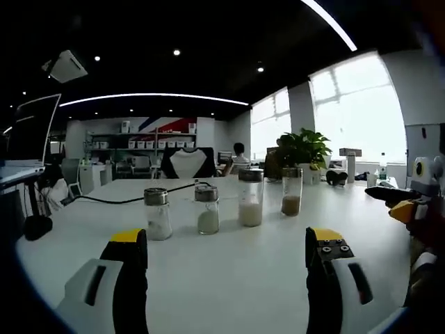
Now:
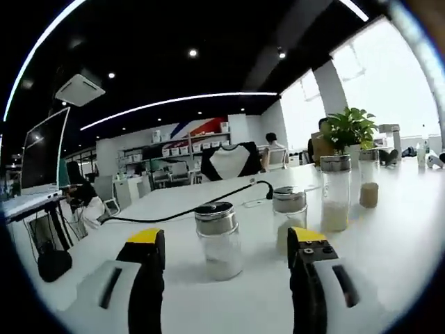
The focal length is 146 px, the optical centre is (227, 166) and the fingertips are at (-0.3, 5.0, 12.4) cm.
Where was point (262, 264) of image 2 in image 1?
[186, 235]
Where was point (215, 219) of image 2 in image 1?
[155, 196]
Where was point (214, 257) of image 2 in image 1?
[152, 221]
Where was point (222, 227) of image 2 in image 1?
[159, 202]
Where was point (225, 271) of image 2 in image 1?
[160, 232]
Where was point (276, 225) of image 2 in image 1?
[198, 212]
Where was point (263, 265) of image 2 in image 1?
[186, 235]
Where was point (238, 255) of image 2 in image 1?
[168, 223]
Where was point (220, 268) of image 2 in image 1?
[157, 230]
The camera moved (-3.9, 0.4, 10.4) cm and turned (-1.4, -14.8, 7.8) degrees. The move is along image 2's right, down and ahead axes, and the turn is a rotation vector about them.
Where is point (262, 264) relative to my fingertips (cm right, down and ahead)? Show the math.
Match in image 1: (186, 235)
Lens distortion: too large to triangulate
Estimated depth ≈ 15.1 cm
Right of the camera ≈ 4.4 cm
Down from the camera ≈ 12.4 cm
From the fingertips = (right, down, depth) − fingertips = (4.4, 12.4, 15.1) − (-0.3, 5.0, 12.4) = (4.7, 7.4, 2.7) cm
Would the fingertips close on that exact spot? no
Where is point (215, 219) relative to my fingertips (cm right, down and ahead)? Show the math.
Match in image 1: (155, 196)
Lens distortion: too large to triangulate
Estimated depth ≈ 13.1 cm
Right of the camera ≈ -1.1 cm
Down from the camera ≈ 5.0 cm
From the fingertips = (right, down, depth) − fingertips = (-1.1, 5.0, 13.1) − (-0.3, 5.0, 12.4) = (-0.8, 0.0, 0.7) cm
Would the fingertips close on that exact spot? maybe
